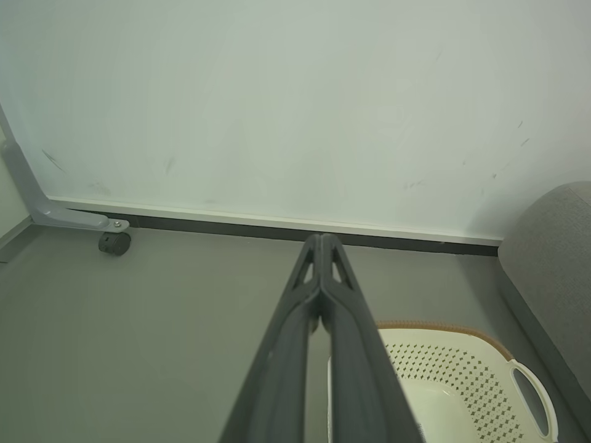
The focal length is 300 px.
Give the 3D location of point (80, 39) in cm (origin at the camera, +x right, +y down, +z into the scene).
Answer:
(-37.9, -32.3, 54.2)

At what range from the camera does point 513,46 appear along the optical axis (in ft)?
1.684

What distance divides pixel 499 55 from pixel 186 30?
56.8 cm

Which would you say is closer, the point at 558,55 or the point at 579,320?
the point at 579,320

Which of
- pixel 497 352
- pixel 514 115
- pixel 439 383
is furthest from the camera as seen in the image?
pixel 514 115

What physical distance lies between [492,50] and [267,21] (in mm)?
410

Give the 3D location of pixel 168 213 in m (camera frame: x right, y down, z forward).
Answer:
(-0.302, -0.018, 0.731)

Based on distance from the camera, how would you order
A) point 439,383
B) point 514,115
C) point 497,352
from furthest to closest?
point 514,115 > point 439,383 > point 497,352

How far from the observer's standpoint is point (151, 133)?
63.6cm

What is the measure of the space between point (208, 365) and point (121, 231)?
36.3 centimetres

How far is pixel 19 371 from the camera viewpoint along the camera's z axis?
478 millimetres

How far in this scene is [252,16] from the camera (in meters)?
0.514

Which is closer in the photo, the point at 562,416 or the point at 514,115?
the point at 562,416

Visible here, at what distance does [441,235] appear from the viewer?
75.1cm

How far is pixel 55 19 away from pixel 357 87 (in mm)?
543

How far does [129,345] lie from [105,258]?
237 mm

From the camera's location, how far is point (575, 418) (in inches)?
17.33

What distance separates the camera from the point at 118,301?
23.58 inches

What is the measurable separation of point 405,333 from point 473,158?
0.432 meters

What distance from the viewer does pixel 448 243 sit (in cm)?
77.5

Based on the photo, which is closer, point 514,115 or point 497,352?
point 497,352

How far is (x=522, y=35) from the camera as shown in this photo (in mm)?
502

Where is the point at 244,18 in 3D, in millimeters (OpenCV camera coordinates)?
(-86, -345, 517)
